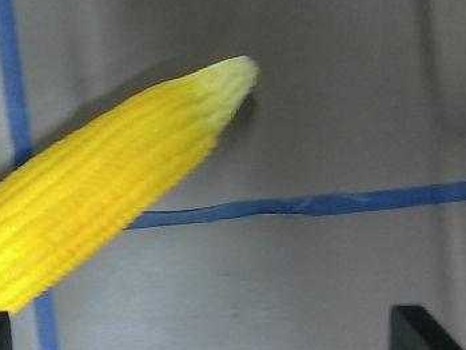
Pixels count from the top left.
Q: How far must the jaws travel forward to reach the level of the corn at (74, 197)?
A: Along the tool axis, the corn at (74, 197) sits beyond the tool tip by 10.1 centimeters.
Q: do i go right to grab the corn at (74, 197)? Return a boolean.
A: False
